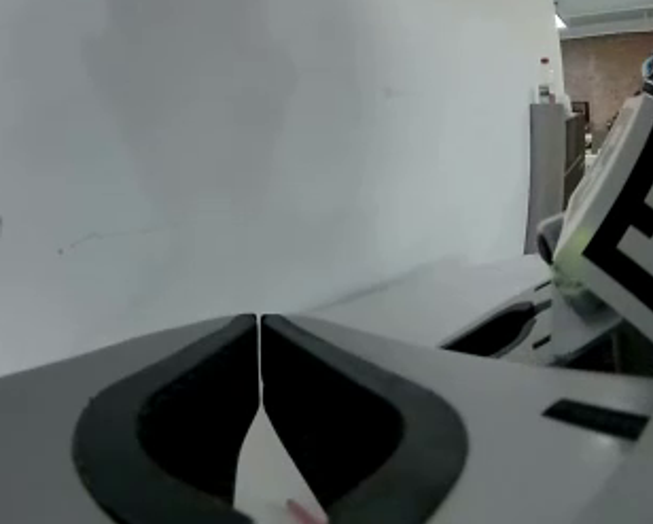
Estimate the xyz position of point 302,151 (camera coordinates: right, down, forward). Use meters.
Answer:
(-0.030, -0.146, 0.411)

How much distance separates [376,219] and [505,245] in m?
0.783

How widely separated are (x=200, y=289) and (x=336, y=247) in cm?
22.1

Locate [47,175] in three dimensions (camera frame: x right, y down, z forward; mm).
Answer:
(-259, -65, 223)

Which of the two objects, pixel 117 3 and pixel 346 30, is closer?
pixel 117 3

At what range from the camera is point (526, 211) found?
123.5cm

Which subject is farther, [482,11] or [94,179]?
[482,11]

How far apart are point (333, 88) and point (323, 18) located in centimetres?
10.4

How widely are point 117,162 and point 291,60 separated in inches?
9.95

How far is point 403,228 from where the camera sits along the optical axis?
24.68 inches

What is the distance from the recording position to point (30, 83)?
7.06 inches

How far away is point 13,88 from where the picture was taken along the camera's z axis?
0.171 metres

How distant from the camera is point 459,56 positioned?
63.0 centimetres

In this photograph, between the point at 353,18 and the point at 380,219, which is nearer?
the point at 353,18

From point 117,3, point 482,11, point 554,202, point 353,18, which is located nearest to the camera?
point 117,3

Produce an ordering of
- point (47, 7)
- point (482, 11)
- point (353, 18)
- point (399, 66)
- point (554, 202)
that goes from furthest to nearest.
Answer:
point (554, 202)
point (482, 11)
point (399, 66)
point (353, 18)
point (47, 7)

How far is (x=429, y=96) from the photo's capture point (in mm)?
580

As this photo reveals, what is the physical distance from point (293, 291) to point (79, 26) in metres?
0.427

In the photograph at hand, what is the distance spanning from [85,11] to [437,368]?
0.369 m

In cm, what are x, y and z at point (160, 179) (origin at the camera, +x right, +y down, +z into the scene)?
(-17.4, -8.0, 29.9)

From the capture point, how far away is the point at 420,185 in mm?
630

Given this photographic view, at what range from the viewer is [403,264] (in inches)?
26.09

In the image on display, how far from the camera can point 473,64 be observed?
0.687 meters
